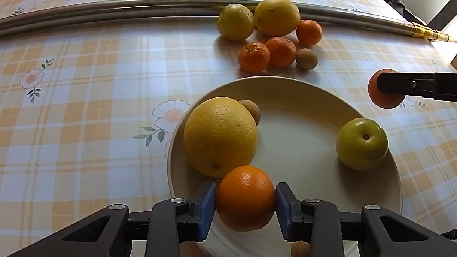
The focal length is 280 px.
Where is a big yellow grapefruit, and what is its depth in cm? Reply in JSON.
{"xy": [220, 135], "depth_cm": 17.8}
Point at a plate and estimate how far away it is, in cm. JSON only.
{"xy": [372, 189], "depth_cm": 22.6}
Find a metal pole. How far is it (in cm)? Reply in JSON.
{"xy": [100, 9], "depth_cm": 30.8}
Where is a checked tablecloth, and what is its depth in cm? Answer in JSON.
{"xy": [62, 112], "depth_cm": 22.5}
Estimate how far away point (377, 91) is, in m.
0.222
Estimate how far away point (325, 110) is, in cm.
27.0
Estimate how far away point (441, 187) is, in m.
0.252
